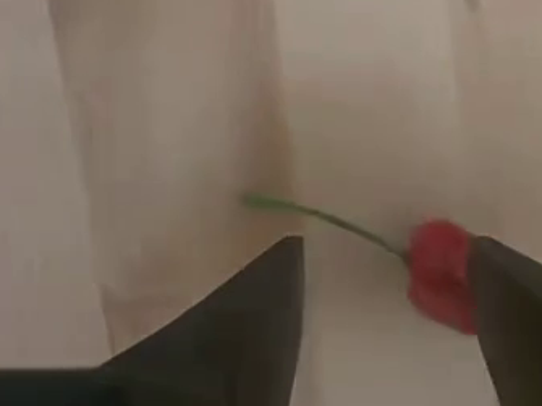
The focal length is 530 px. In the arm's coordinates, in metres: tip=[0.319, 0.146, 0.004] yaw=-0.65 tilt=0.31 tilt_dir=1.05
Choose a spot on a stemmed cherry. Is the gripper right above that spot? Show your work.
Stemmed cherry: pixel (439, 270)
Spot straight below the gripper: (391, 237)
Error right in the picture ≈ 0.010 m
Error up in the picture ≈ -0.007 m
Picture right, in the arm's axes = (cos(yaw), sin(yaw)) = (cos(-0.65), sin(-0.65)) = (0.796, -0.605)
Picture up, in the arm's axes = (-sin(yaw), cos(yaw)) = (0.605, 0.796)
Move = error right × picture right + error up × picture up = 0.010 × (0.796, -0.605) + (-0.007) × (0.605, 0.796) = (0.004, -0.012) m
New position = tip + move = (0.319, 0.146) + (0.004, -0.012) = (0.323, 0.134) m
Distance to move = √(0.004² + (-0.012)²) = 0.013 m
Lined up (within 0.02 m)? 0.013 < 0.02, so yes
